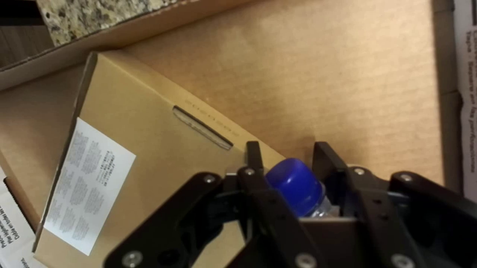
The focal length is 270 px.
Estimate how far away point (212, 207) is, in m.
0.11
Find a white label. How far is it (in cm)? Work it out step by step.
Pixel: (89, 186)
Opposite edges: (59, 175), (114, 201)
Size in the image = sqrt((114 - 59)**2 + (201 - 175)**2) = 61 px
Physical size ~ 4.8 cm
Distance from the camera = focal length * physical size / size in the image = 270 * 4.8 / 61 = 21.2 cm
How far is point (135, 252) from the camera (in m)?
0.08
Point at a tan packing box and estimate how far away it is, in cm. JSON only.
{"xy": [157, 178], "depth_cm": 19.0}
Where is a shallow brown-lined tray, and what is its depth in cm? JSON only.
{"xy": [353, 74], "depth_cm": 16.4}
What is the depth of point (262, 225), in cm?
8.7
